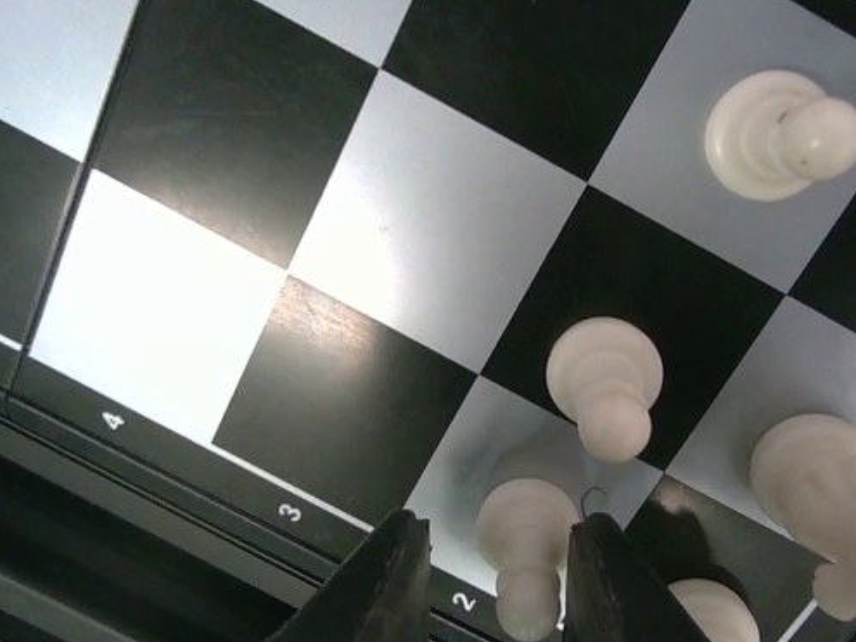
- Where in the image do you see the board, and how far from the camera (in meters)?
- [436, 217], 0.094 metres
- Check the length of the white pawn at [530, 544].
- around 0.022 metres
